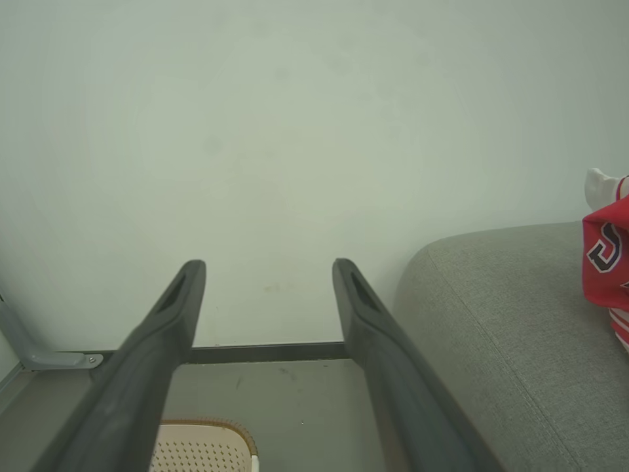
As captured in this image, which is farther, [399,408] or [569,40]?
[569,40]

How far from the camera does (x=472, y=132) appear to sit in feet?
1.855

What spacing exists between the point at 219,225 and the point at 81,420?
598 millimetres

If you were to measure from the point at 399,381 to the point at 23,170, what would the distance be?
79.6 cm

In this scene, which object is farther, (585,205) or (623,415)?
(585,205)

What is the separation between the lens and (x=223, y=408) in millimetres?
662

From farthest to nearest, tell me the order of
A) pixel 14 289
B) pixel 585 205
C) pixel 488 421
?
1. pixel 14 289
2. pixel 585 205
3. pixel 488 421

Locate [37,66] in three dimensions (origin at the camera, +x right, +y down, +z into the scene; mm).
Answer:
(-471, -292, 513)

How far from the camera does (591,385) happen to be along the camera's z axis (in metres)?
0.275

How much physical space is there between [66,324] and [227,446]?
1.839 ft

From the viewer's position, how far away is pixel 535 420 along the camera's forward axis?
0.275 m

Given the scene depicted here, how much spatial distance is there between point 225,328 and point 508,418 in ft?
1.936

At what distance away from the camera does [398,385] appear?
70 mm

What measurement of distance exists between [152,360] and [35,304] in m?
0.915

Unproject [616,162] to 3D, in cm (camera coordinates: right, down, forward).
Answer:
(50.0, -12.2, 57.5)

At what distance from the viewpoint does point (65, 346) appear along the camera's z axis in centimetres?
76.0

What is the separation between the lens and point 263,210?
62.1 centimetres

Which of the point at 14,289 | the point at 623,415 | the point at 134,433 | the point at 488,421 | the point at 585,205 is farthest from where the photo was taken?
the point at 14,289

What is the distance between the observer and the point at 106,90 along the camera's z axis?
532mm

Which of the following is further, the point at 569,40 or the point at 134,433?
the point at 569,40

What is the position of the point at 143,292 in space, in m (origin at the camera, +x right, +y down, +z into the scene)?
(-0.390, 0.127, 0.696)

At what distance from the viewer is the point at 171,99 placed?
1.776ft

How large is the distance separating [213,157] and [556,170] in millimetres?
591
